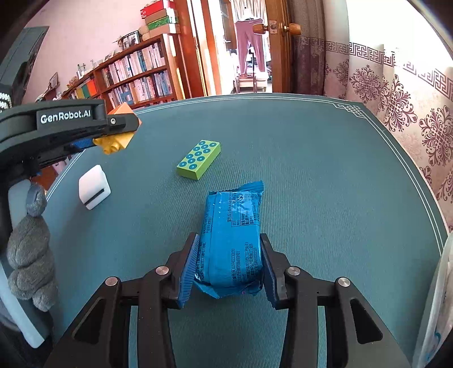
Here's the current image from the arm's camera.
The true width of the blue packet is 1.6 in.
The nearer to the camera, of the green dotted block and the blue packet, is the blue packet.
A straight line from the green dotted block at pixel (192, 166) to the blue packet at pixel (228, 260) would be 5.0 in long.
